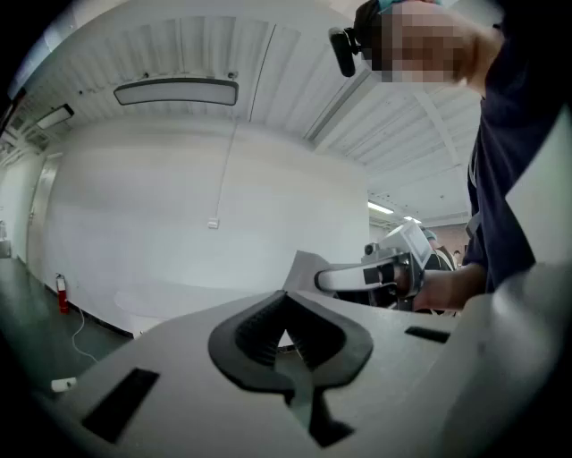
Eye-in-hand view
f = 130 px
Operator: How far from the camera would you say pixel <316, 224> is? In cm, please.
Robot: Approximately 145.9 cm
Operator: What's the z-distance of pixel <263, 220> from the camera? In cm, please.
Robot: Approximately 129.0 cm
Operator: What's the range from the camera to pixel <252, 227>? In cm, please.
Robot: Approximately 125.4 cm
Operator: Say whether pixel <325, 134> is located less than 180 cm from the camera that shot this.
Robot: Yes
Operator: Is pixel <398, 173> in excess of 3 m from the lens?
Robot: No
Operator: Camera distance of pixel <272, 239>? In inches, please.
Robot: Approximately 51.2 in
